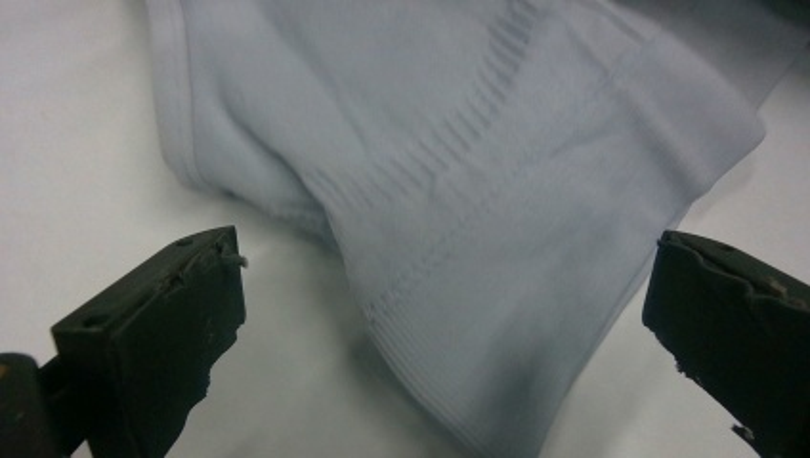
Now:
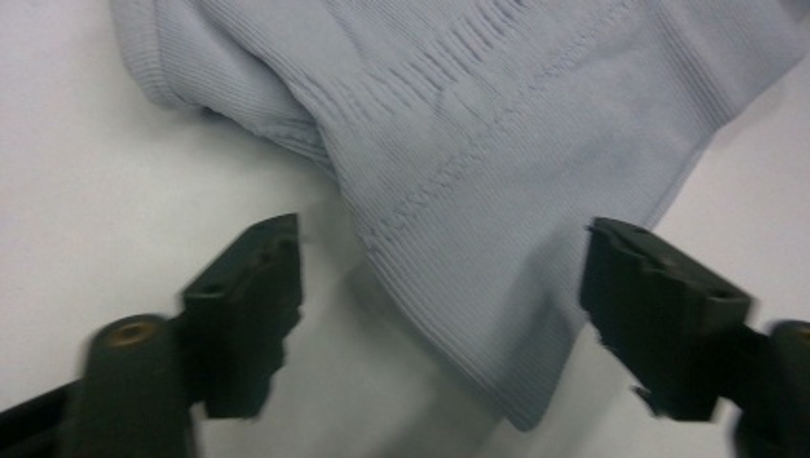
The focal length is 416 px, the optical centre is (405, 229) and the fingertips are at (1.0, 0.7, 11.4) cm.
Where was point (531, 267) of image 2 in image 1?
[517, 337]
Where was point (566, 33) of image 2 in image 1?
[546, 123]
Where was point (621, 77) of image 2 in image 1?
[597, 160]
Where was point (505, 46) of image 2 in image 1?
[491, 136]
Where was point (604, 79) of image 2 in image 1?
[581, 162]
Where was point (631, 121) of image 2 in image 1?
[608, 198]
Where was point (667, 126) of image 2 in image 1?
[642, 202]
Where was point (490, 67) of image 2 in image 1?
[477, 155]
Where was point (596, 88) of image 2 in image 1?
[575, 171]
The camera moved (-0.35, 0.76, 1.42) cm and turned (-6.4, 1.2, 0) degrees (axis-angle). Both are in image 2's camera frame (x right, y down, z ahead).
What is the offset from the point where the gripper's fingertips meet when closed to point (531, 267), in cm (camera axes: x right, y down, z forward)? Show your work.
Match in image 1: (517, 337)
Lens distortion: small
Corrected for the turn = (517, 337) rotated by (6.4, -1.2, 0) degrees = (505, 288)
Shift in x = 505 − 531 = -26 px
Pixels from centre = 505 − 405 = 100 px
Depth = (focal length × move right − pixels from centre × move ahead) ÷ shift = (416 × (-0.35) − 100 × 1.42) ÷ (-26) = (-145.6 − 142) ÷ (-26) = -287.6 ÷ (-26) = 11.1 cm
Right of the camera = (x − centre x) × depth ÷ focal length = (531 − 405) × 11.1 ÷ 416 = 3.4 cm
Down from the camera = (y − centre y) × depth ÷ focal length = (267 − 229) × 11.1 ÷ 416 = 1.0 cm
Offset = (right, down, depth) − fingertips = (3.4, 1.0, 11.1) − (1.0, 0.7, 11.4) = (2.4, 0.3, -0.3) cm
If I closed now, would that point be between the fingertips? maybe
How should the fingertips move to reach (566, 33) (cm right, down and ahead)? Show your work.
Match in image 1: (546, 123)
Lens distortion: small
Corrected for the turn = (546, 123) rotated by (6.4, -1.2, 0) degrees = (541, 73)
Shift in y = 73 − 33 = 40 px
Pixels from centre = 73 − 229 = -156 px
Depth = (focal length × move down − pixels from centre × move ahead) ÷ shift = (416 × 0.76 − (-156) × 1.42) ÷ 40 = (316.16 − (-221.52)) ÷ 40 = 537.68 ÷ 40 = 13.4 cm
Right of the camera = (x − centre x) × depth ÷ focal length = (566 − 405) × 13.4 ÷ 416 = 5.2 cm
Down from the camera = (y − centre y) × depth ÷ focal length = (33 − 229) × 13.4 ÷ 416 = -6.3 cm
Offset = (right, down, depth) − fingertips = (5.2, -6.3, 13.4) − (1.0, 0.7, 11.4) = (4.2, -7.0, 2.0) cm
If I closed now, would that point be between the fingertips? no
